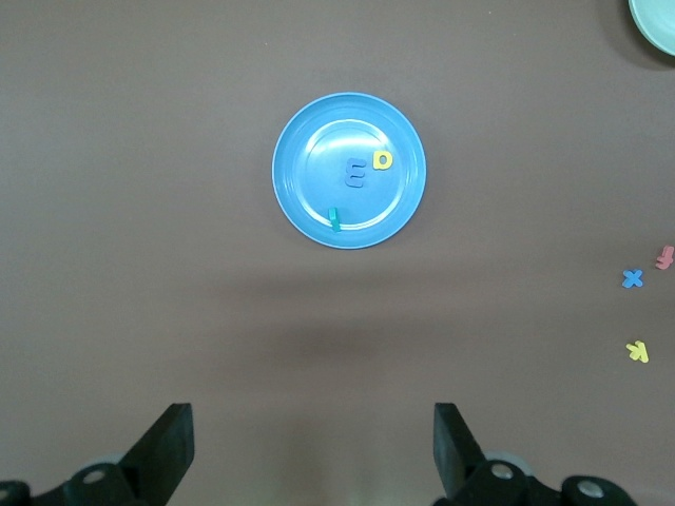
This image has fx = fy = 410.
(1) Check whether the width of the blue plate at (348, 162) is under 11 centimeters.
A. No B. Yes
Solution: A
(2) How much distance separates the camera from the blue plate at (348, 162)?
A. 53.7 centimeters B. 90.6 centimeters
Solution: A
